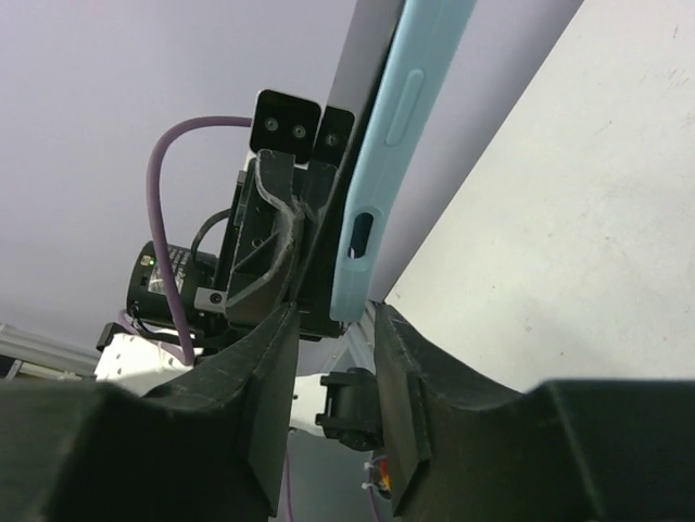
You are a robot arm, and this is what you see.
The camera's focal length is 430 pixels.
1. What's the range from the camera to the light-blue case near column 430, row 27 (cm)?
The estimated depth of the light-blue case from the camera is 8.4 centimeters.
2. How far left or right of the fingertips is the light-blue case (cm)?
The TCP must translate sideways to align with the light-blue case, by 2.0 centimeters right.
